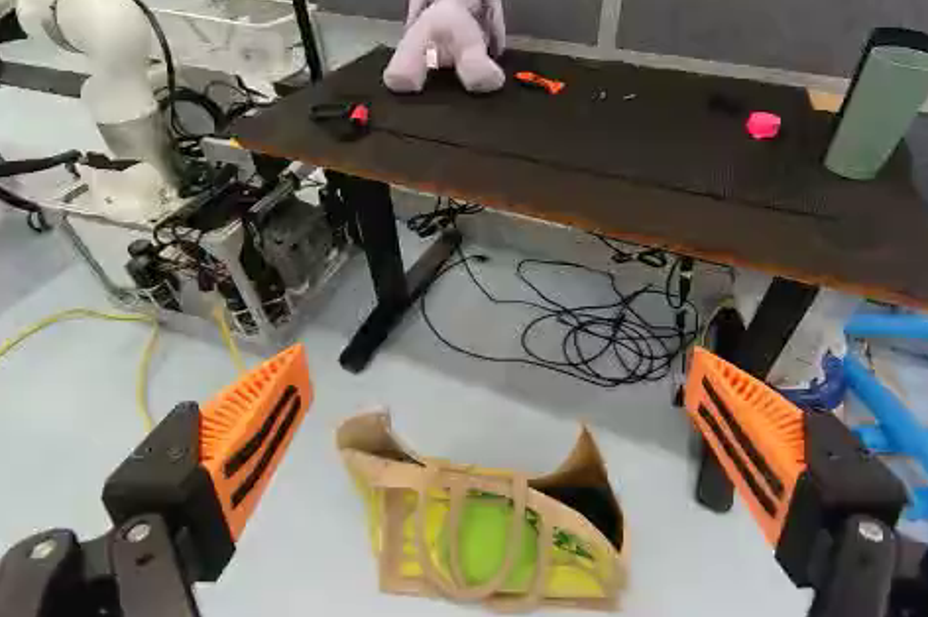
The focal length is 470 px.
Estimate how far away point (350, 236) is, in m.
1.49
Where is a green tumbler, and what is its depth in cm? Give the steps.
Pixel: (899, 77)
Edges: (854, 95), (908, 127)
Span in pixels = sqrt((908 - 854)**2 + (127 - 95)**2) = 63 px
Physical span ~ 8.3 cm
Distance from the camera = focal length * physical span / span in pixels = 470 * 8.3 / 63 = 61.9 cm
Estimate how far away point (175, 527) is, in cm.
11.2
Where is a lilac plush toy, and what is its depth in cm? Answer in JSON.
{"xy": [453, 8], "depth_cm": 90.8}
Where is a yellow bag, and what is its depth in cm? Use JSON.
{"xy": [506, 539], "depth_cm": 78.4}
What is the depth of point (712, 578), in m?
0.87
